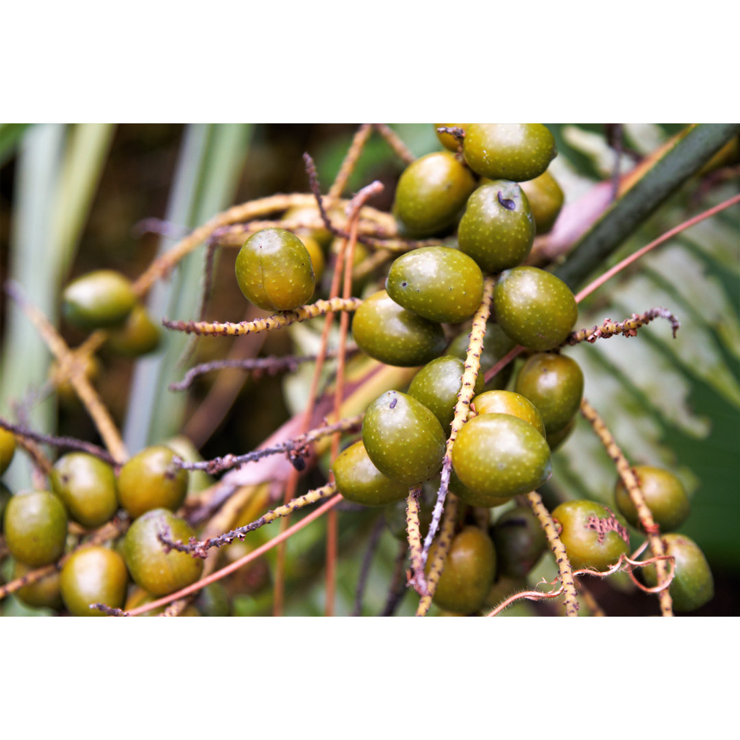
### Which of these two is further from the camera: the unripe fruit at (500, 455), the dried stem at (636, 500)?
The dried stem.

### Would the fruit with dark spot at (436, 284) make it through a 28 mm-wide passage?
Yes.

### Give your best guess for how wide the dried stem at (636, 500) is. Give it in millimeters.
3 mm.

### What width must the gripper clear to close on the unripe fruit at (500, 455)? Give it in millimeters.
18 mm.

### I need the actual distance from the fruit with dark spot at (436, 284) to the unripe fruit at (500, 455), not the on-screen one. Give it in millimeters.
42 mm.

